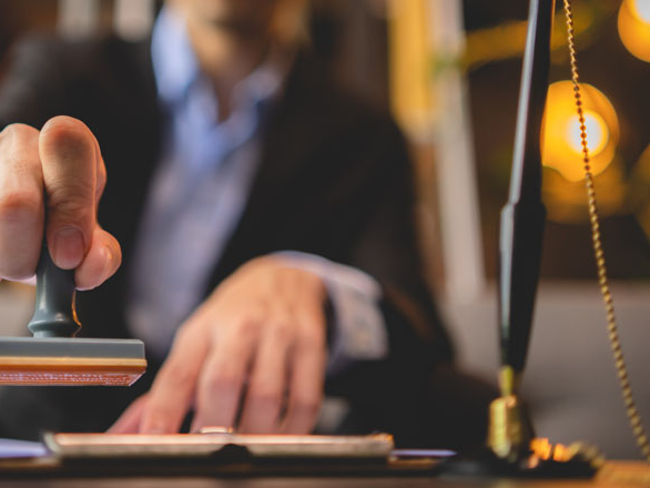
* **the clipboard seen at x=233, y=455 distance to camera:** 434 millimetres
